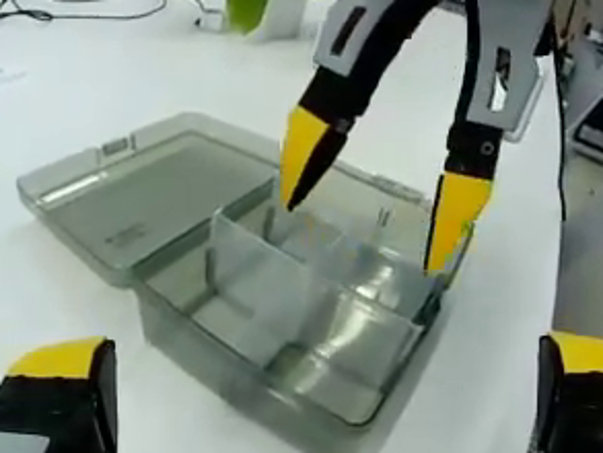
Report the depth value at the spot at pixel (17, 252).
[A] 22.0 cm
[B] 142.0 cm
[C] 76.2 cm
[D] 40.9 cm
[A]
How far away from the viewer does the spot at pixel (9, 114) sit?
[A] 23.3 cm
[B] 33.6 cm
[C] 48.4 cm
[B]
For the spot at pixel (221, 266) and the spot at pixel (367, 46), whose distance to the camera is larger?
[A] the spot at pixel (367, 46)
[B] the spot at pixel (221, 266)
[B]
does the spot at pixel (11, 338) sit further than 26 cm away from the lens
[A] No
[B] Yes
[A]
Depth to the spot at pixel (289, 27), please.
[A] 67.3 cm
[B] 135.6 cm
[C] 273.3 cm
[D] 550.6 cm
[A]
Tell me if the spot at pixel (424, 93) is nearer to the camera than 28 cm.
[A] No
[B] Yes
[A]
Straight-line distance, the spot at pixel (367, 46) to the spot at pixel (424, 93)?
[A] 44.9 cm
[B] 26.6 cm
[A]
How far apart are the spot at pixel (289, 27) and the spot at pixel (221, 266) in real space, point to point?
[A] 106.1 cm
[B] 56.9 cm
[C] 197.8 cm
[B]
